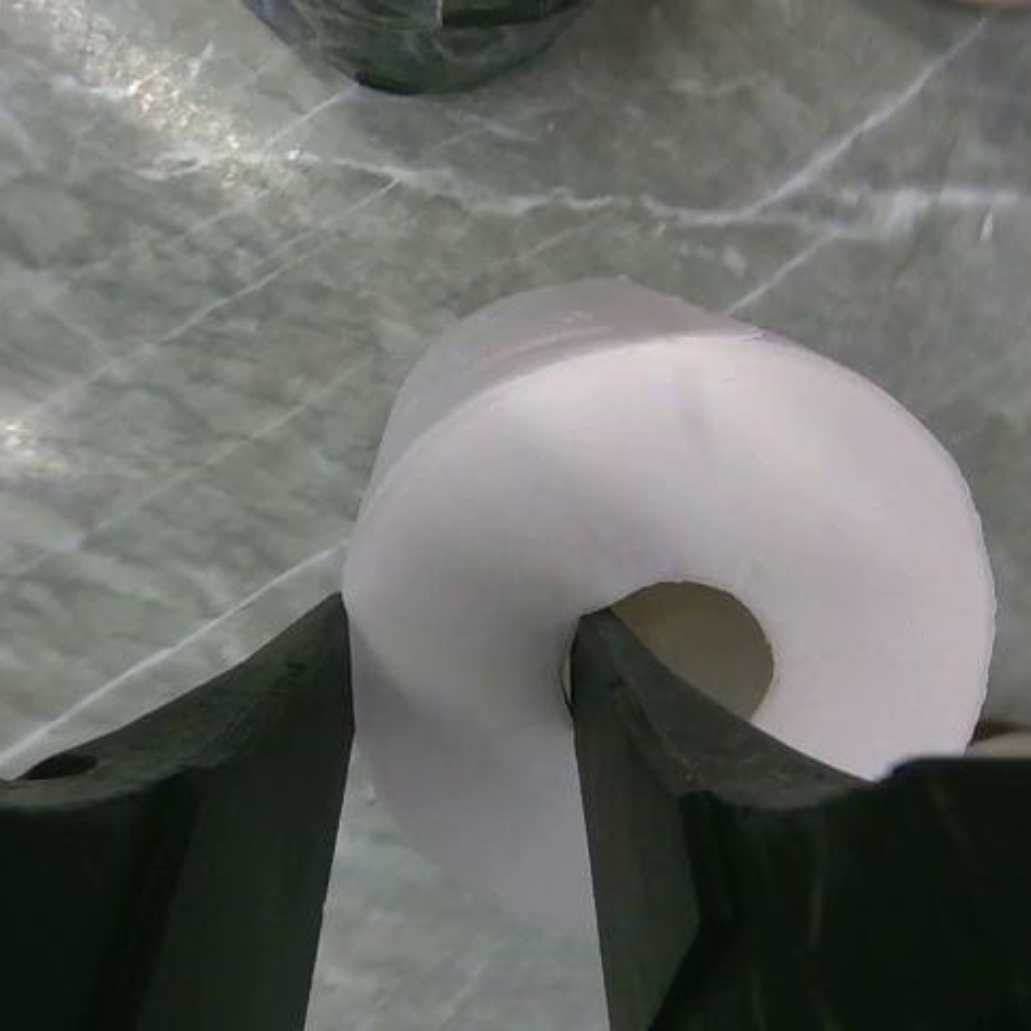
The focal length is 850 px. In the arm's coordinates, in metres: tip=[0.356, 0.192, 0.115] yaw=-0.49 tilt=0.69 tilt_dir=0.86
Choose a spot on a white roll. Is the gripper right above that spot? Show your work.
White roll: at (598, 441)
Going straight down, the gripper lands at: (463, 616)
Offset right in the picture ≈ 0.016 m
Offset up in the picture ≈ 0.034 m
Picture right, in the arm's axes = (cos(yaw), sin(yaw)) = (cos(-0.49), sin(-0.49)) = (0.882, -0.471)
Picture up, in the arm's axes = (-sin(yaw), cos(yaw)) = (0.471, 0.882)
Move = offset right × picture right + offset up × picture up = 0.016 × (0.882, -0.471) + 0.034 × (0.471, 0.882) = (0.030, 0.022) m
Goal = tip + move = (0.356, 0.192) + (0.030, 0.022) = (0.386, 0.214) m
Length of the move = √(0.030² + 0.022²) = 0.037 m
Lined up (within 0.02 m)? 0.037 ≥ 0.02, so no
